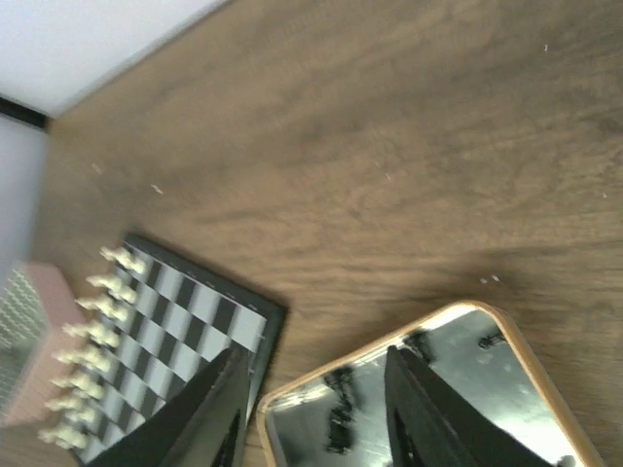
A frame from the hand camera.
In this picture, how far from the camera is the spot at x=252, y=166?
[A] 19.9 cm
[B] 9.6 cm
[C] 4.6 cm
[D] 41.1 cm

D

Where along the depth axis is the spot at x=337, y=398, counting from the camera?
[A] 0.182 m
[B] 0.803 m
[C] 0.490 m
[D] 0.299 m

D

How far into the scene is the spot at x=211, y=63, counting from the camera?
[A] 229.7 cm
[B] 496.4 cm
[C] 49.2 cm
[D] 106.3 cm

C

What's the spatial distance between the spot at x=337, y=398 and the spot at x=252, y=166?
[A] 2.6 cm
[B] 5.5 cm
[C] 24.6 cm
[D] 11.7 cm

C

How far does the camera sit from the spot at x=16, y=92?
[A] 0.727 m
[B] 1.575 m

A

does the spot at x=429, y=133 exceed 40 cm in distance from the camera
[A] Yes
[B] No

B

